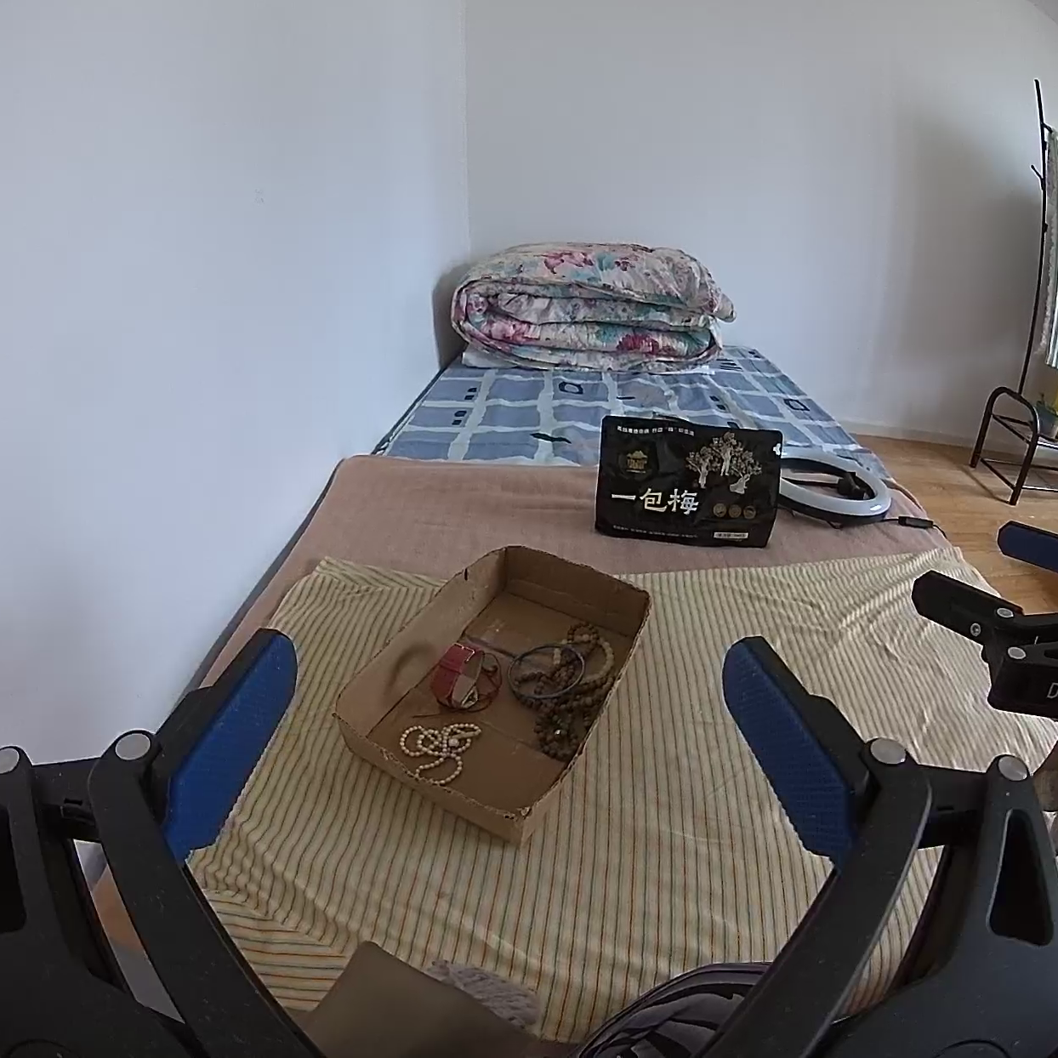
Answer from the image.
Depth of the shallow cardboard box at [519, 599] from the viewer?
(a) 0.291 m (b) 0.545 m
(b) 0.545 m
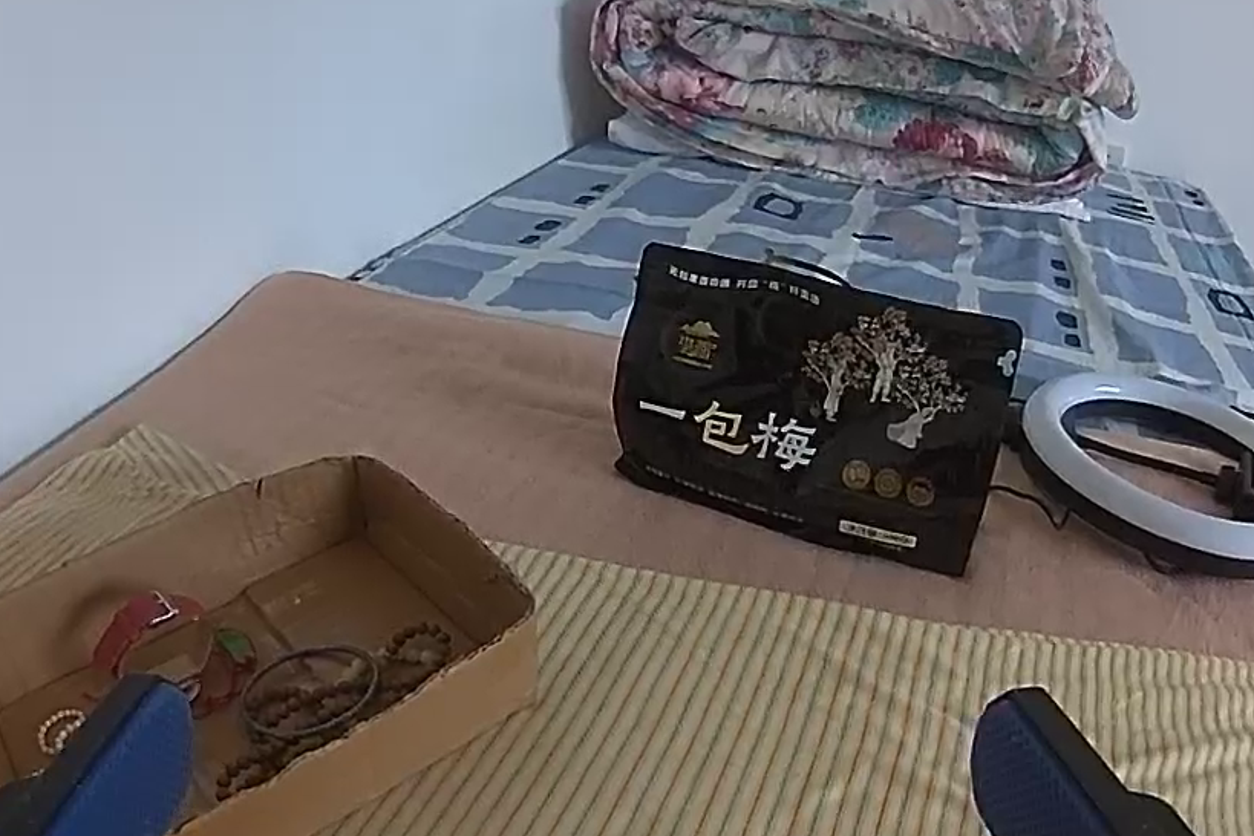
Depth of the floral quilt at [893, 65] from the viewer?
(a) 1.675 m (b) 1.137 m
(b) 1.137 m
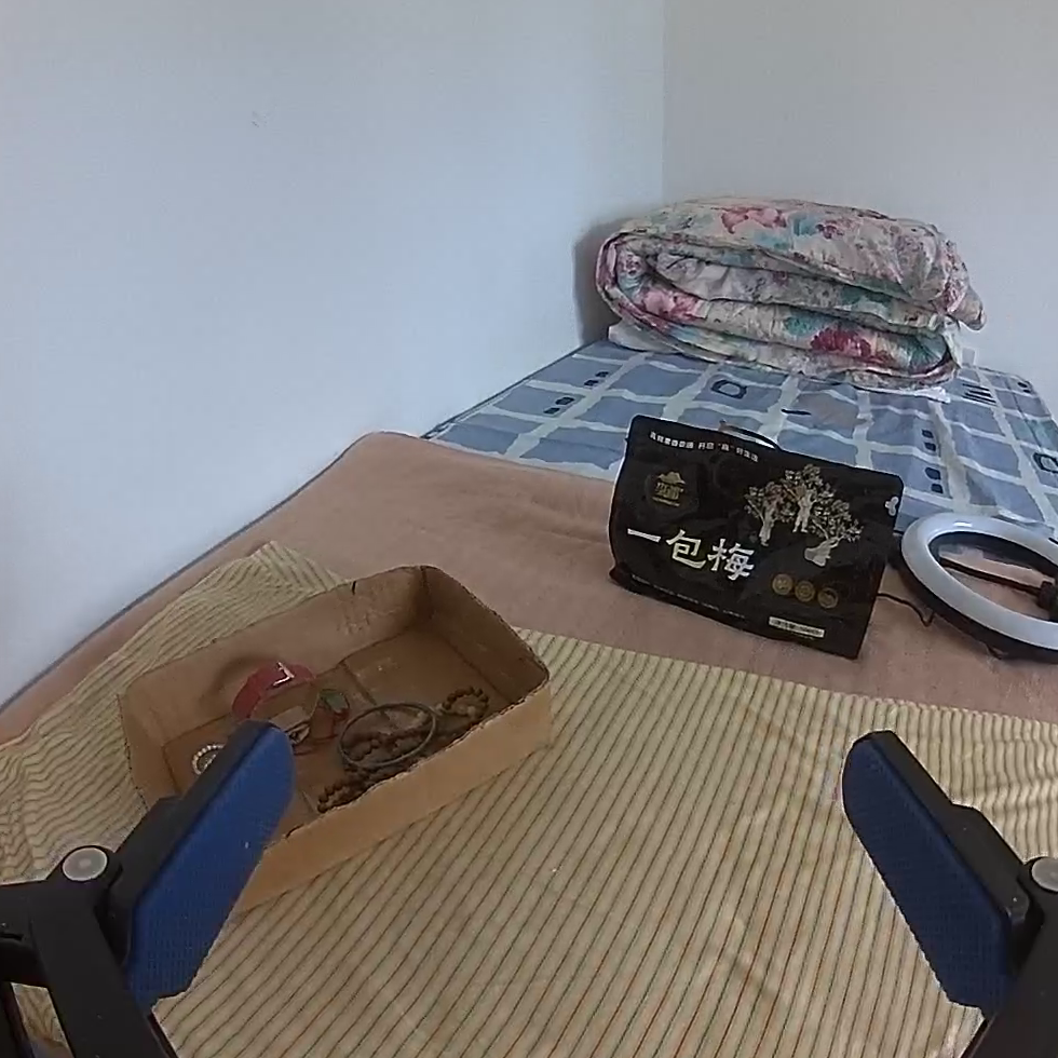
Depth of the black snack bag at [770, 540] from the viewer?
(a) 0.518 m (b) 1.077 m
(a) 0.518 m
